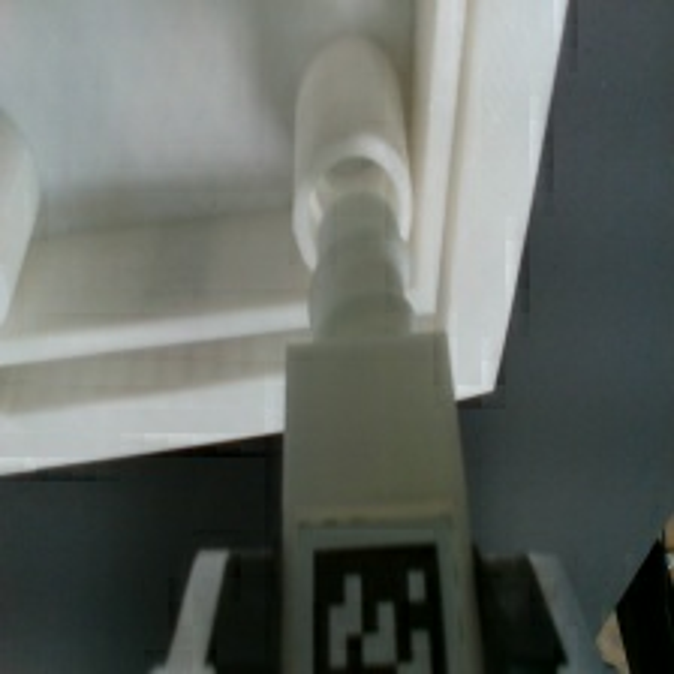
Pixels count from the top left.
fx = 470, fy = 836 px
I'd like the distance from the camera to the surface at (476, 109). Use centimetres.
11.7 centimetres
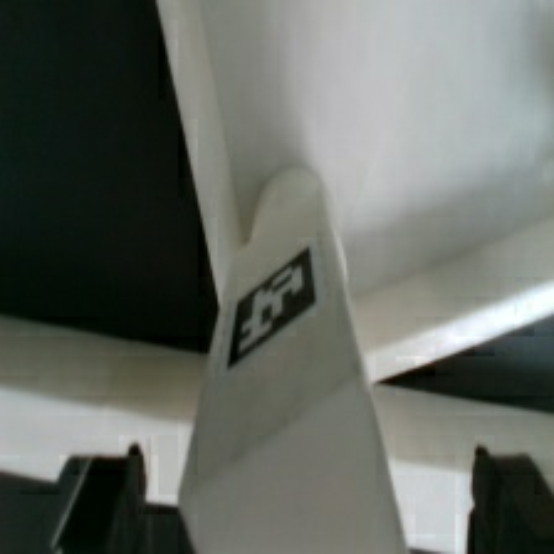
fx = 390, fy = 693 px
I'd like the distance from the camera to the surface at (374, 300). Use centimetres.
15.0 centimetres
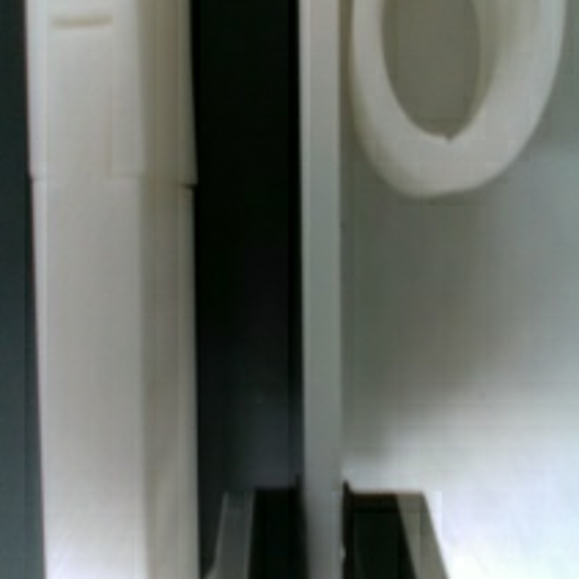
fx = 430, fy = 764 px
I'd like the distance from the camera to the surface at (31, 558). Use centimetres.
11.7 centimetres
